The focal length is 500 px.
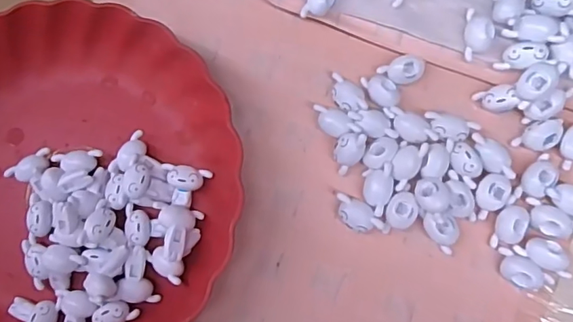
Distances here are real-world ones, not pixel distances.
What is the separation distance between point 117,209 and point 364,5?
0.217m

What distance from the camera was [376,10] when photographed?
1.125ft

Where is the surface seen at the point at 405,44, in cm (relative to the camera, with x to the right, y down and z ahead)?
(7.9, -7.9, 34.9)

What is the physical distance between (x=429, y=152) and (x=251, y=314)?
0.155 meters

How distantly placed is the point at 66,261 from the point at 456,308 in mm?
251

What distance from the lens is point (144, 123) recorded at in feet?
1.170

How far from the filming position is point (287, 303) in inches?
12.98

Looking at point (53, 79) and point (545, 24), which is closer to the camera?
point (545, 24)

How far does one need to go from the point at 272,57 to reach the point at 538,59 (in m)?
0.168

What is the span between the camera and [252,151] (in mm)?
349

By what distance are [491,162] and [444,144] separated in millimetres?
31

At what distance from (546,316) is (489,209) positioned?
0.073 m

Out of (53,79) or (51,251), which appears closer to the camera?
(51,251)

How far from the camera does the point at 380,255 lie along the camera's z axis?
33.3 centimetres

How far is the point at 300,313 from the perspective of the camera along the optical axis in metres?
0.328

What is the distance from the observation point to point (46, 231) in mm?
328

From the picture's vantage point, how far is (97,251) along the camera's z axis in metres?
0.324

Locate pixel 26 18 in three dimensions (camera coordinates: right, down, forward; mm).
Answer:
(-181, -99, 333)

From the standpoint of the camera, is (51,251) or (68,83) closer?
(51,251)

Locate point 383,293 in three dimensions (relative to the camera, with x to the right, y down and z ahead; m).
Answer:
(0.061, 0.085, 0.329)

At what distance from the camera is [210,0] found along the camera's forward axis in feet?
1.221
